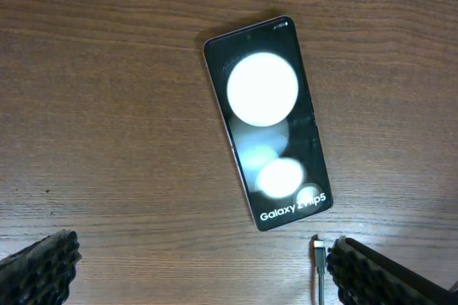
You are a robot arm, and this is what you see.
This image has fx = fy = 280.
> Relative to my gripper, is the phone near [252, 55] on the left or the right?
right
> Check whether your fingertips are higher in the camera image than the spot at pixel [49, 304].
yes
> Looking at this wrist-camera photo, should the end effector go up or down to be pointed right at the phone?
up
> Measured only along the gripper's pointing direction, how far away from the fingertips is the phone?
14.6 cm
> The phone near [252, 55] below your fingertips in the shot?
no
